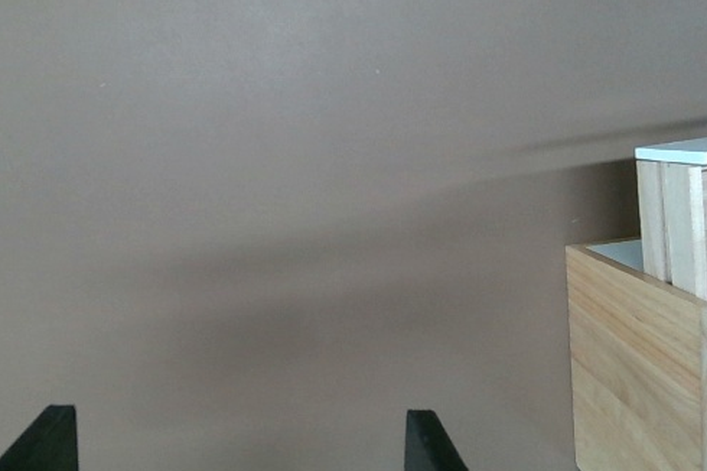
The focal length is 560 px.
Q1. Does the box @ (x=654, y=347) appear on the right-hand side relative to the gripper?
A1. Yep.

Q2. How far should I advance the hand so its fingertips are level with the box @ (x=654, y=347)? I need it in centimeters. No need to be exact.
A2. Approximately 28 centimeters.

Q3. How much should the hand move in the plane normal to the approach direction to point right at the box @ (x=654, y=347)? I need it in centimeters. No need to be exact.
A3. 31 centimeters right, then 7 centimeters down.

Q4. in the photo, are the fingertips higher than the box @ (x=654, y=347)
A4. Nope.

